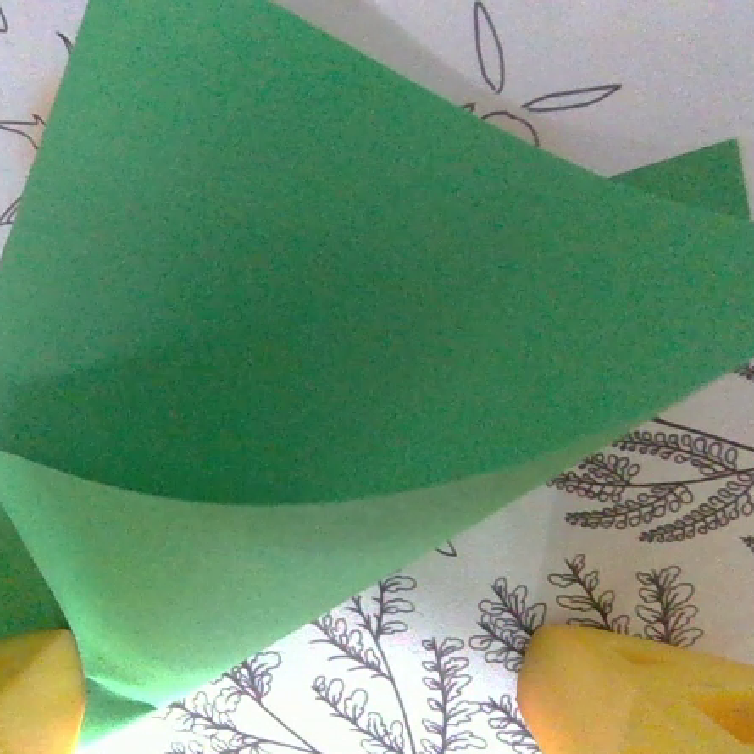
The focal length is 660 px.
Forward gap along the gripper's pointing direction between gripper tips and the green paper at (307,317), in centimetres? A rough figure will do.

1 cm or so.

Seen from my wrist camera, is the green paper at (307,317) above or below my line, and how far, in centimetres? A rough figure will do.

Estimate: 5 cm up.

